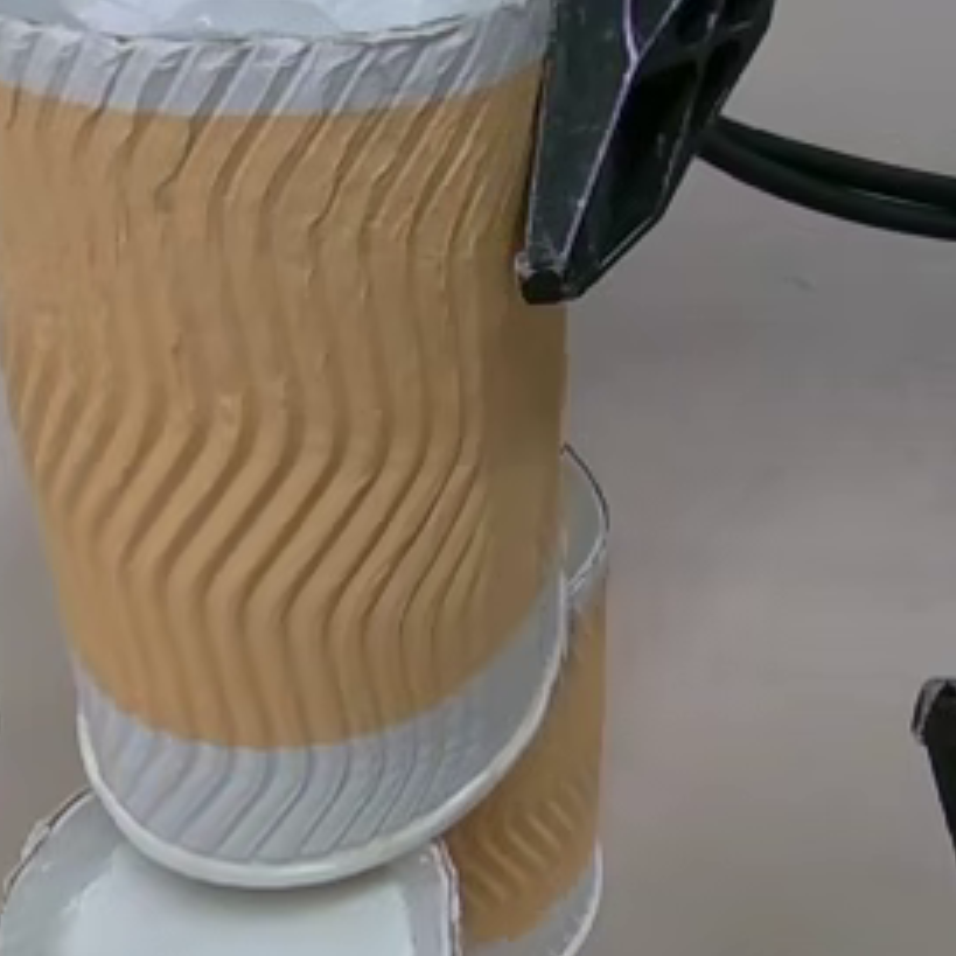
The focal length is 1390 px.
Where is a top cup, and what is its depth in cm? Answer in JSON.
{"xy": [257, 57], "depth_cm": 9.8}
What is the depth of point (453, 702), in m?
0.140
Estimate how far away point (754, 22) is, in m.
0.125
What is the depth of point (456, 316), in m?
0.115
